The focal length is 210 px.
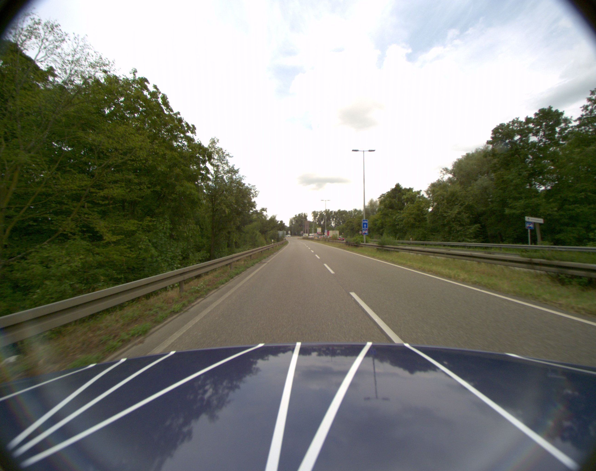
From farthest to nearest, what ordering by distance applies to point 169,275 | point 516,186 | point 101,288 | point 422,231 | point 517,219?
point 422,231, point 517,219, point 516,186, point 169,275, point 101,288

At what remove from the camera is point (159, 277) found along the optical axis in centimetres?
862

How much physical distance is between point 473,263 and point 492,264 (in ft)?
2.54

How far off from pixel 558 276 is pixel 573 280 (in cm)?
27

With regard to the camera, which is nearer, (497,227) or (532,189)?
(532,189)

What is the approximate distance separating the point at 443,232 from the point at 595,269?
3962 centimetres

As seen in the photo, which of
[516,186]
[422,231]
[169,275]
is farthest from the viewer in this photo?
[422,231]

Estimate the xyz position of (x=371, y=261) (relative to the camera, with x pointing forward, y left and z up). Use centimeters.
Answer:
(1223, -424, -140)

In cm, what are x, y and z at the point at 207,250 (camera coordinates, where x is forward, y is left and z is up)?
(1811, 796, -107)

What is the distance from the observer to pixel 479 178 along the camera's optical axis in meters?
36.9

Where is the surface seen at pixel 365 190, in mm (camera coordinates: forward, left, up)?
(21092, -6627, 4733)

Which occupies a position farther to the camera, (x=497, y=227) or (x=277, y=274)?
(x=497, y=227)

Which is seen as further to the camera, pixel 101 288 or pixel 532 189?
pixel 532 189

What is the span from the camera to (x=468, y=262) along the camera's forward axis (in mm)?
7686

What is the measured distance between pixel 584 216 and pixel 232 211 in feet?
120

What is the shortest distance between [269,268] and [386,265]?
6.12m

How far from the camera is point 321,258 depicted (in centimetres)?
1488

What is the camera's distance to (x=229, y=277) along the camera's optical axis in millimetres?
8355

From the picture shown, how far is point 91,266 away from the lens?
678cm

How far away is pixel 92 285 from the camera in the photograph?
669 cm

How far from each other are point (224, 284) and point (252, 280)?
4.57 feet

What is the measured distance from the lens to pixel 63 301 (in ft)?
17.9

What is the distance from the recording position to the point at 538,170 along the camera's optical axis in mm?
22416
